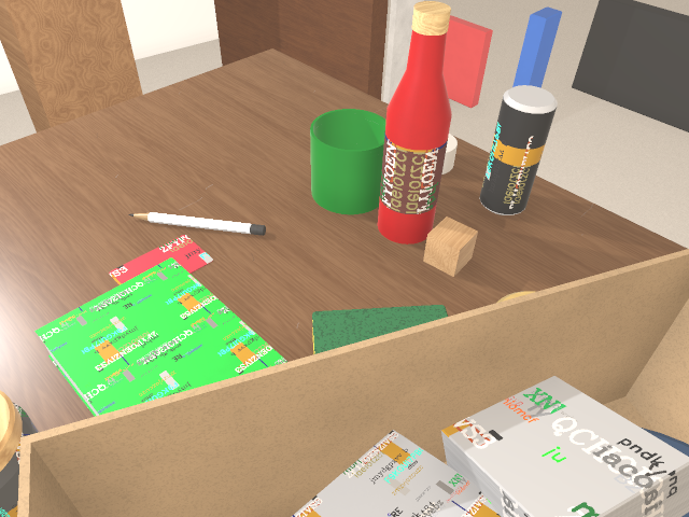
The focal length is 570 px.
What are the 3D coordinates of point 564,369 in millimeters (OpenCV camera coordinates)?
(150, 76, 387)

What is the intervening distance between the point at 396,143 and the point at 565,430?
0.318m

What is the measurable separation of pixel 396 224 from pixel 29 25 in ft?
3.294

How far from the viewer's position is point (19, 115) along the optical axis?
7.959ft

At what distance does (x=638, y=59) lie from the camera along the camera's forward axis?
2472 millimetres

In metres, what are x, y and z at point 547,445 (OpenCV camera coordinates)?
(0.096, 0.088, 0.267)

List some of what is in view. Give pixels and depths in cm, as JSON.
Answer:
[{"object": "bottle", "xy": [417, 131], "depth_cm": 50.6}, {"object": "can", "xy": [517, 149], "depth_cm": 57.4}, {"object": "mug", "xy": [347, 170], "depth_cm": 59.1}, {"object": "pencil", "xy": [202, 223], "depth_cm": 60.0}]

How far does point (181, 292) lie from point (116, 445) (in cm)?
23.8

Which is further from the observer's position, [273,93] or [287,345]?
[273,93]

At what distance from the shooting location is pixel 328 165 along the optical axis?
594 millimetres

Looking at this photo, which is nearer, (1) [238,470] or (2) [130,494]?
(2) [130,494]

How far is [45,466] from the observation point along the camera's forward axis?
0.255m

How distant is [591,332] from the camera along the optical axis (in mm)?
363

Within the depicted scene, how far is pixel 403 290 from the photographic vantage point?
54.8cm

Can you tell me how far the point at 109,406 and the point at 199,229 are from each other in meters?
0.239

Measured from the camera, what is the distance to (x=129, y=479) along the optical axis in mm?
288

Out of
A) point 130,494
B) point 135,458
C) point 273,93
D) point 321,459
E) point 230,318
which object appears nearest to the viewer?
point 135,458

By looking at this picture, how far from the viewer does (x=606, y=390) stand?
0.439 meters
